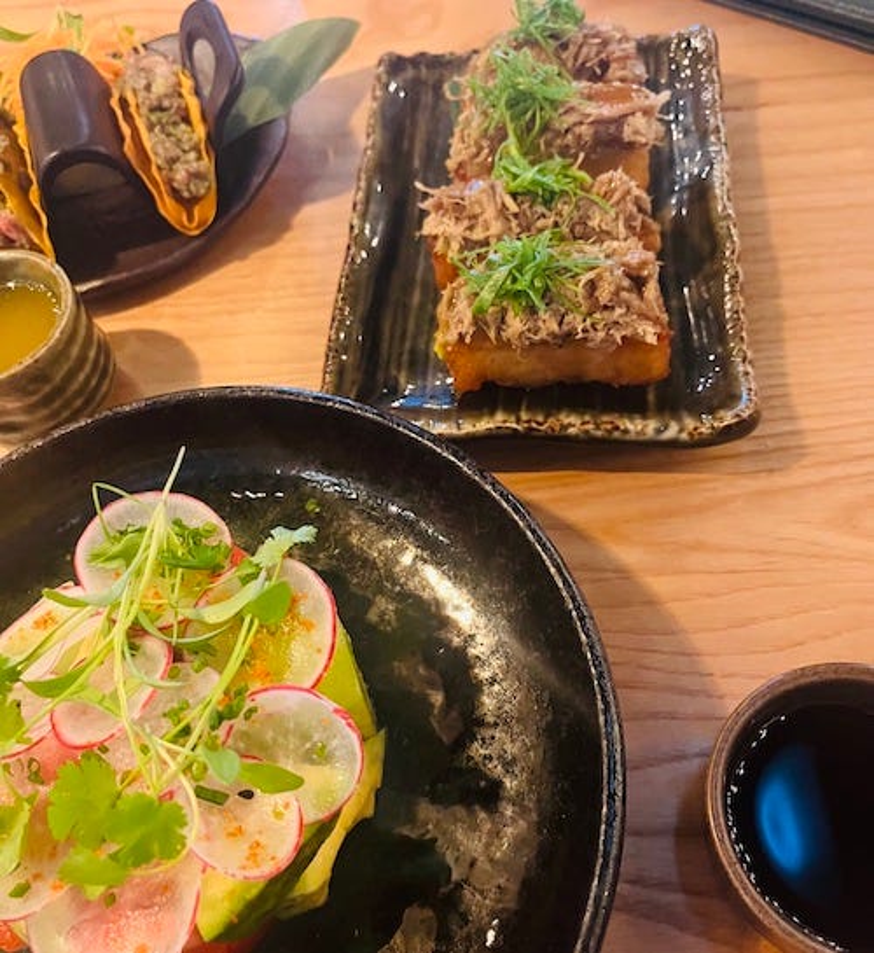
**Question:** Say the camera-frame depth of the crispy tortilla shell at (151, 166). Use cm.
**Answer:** Approximately 49.9 centimetres.

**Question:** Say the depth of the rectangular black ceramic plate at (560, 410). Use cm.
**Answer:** Approximately 44.5 centimetres.

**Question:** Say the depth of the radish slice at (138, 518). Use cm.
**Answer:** Approximately 40.1 centimetres.

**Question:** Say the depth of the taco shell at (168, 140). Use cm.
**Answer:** Approximately 49.7 centimetres.

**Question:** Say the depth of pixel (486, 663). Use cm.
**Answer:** Approximately 38.5 centimetres.

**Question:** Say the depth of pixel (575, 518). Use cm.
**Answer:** Approximately 43.8 centimetres.

